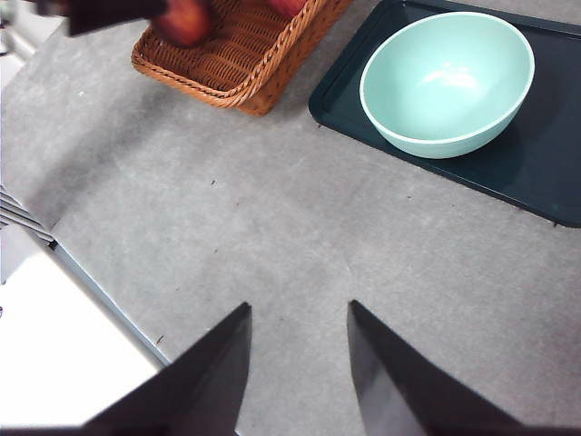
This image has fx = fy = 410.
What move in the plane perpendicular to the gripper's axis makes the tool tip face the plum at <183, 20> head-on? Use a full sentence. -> You point straight at the plum at <183, 20> after moving 11.2 cm left and 10.6 cm up.
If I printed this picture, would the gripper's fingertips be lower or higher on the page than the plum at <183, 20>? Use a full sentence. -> The gripper's fingertips are lower in the picture.
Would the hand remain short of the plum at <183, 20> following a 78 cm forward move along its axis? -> no
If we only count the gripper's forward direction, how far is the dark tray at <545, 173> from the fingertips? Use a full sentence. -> For the fingertips to be even with the dark tray at <545, 173>, the arm must advance 18.6 cm.
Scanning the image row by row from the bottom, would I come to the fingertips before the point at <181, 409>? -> No.
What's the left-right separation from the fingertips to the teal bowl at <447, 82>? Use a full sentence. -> With respect to the gripper tips, the lateral displacement of the teal bowl at <447, 82> is 12.8 cm right.
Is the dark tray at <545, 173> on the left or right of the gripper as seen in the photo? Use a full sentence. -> Relative to the gripper, the dark tray at <545, 173> is on the right.
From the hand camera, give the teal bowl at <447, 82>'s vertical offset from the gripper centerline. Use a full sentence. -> On the wrist cam picture, the teal bowl at <447, 82> is away from where the fingers aim, vertically, by 5.2 cm up.
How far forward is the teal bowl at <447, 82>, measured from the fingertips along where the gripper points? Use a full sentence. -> Depth-wise, along the approach, the teal bowl at <447, 82> lies in front of the fingers by 26.8 cm.
